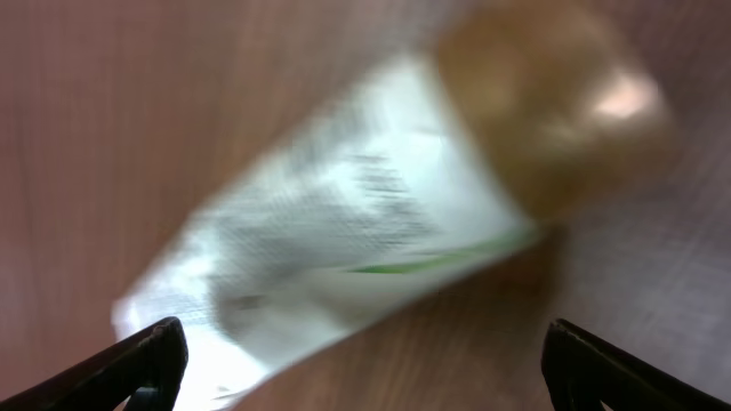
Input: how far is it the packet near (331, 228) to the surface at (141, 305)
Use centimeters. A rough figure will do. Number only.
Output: 12
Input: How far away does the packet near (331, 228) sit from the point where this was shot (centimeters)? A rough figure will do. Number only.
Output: 14
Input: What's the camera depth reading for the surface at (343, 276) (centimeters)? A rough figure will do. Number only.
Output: 14
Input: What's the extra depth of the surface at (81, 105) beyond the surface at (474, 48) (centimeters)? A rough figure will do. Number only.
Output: 6
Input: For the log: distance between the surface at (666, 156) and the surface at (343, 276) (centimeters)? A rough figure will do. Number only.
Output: 11
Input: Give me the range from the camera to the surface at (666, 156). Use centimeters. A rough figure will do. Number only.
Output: 10
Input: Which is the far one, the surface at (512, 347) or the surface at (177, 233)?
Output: surface at (177, 233)
